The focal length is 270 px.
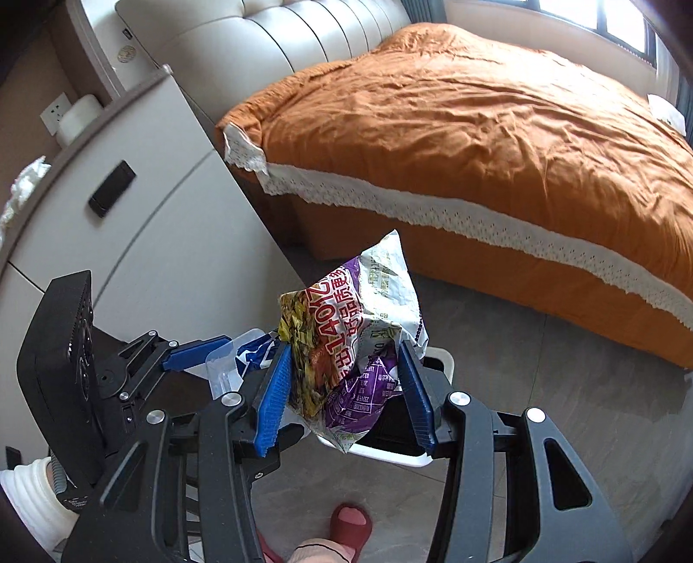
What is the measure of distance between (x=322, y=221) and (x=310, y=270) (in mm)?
314

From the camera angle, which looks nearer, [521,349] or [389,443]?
[389,443]

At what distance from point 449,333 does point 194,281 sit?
2.172 ft

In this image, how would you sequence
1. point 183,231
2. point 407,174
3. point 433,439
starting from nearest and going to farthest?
point 433,439 → point 183,231 → point 407,174

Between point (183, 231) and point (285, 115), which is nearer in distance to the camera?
point (183, 231)

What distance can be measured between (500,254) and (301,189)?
0.45m

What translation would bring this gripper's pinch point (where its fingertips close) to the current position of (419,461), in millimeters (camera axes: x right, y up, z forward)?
(114, -240, 207)

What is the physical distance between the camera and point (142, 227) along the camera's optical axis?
0.28 meters

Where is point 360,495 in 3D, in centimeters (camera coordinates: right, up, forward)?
(3.9, -56.1, 54.3)

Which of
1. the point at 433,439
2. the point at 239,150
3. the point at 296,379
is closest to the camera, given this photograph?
the point at 433,439

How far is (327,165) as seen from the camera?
0.49 meters

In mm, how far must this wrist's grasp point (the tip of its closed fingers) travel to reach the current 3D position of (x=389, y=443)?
408

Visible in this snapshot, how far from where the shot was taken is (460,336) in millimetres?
710

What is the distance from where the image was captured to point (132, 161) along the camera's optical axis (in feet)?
0.76

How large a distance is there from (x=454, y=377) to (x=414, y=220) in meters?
0.44

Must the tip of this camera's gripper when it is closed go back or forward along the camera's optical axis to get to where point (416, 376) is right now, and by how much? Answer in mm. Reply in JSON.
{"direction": "back", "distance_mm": 40}

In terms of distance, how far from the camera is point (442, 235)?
51.3 centimetres

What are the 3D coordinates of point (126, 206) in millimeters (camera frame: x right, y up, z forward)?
(-288, 102, 248)

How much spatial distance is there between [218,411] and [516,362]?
2.592 ft

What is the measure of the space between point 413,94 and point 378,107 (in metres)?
0.12

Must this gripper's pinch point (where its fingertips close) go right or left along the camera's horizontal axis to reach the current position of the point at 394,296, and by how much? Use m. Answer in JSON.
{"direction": "right", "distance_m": 0.021}

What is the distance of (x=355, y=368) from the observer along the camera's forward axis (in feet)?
0.36

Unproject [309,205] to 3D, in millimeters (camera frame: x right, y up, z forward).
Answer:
(-90, 191, 626)

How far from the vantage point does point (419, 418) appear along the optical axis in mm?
76

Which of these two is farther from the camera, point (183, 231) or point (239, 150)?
point (239, 150)

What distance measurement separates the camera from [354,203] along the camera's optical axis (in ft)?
1.77

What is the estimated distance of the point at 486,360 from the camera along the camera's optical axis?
2.150 ft
